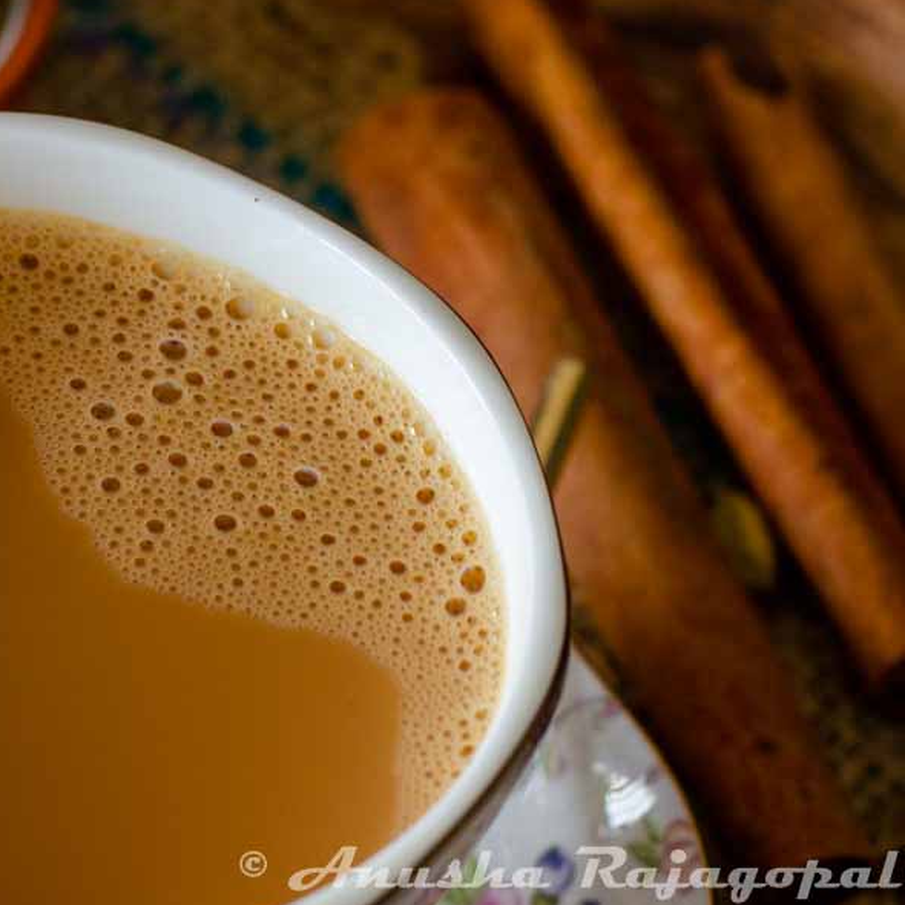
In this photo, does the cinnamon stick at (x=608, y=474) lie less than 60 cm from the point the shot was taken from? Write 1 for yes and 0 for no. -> 1
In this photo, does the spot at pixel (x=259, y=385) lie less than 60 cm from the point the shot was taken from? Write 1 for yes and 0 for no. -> 1
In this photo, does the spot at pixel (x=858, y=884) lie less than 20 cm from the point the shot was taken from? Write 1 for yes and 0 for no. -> 0
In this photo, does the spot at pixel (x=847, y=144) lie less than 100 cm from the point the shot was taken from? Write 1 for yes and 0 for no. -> 1
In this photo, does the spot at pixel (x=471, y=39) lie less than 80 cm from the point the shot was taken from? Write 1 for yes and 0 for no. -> 1
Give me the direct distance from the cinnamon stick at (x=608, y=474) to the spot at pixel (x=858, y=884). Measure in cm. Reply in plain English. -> Roughly 5.3 cm.
